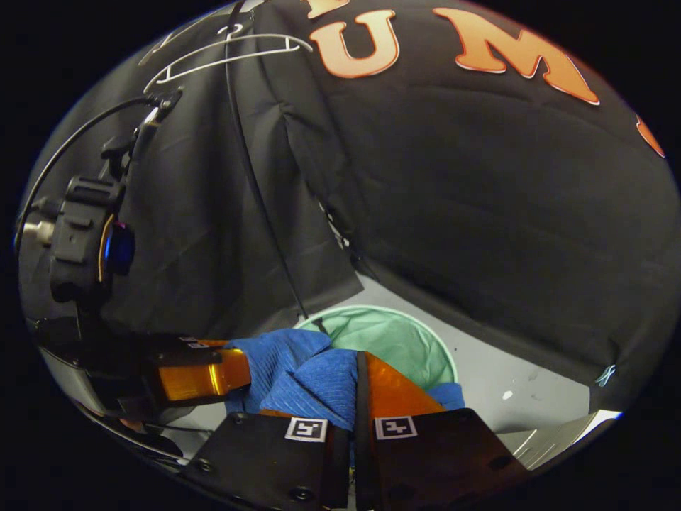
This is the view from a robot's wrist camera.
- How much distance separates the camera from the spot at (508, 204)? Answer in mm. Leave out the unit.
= 471
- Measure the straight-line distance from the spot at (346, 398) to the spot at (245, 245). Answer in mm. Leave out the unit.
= 940
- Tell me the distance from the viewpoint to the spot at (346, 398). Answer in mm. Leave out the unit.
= 93
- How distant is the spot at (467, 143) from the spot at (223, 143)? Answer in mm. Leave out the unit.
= 833
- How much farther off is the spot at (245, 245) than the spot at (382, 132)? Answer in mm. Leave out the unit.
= 323
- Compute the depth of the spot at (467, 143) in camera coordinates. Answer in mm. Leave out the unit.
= 444
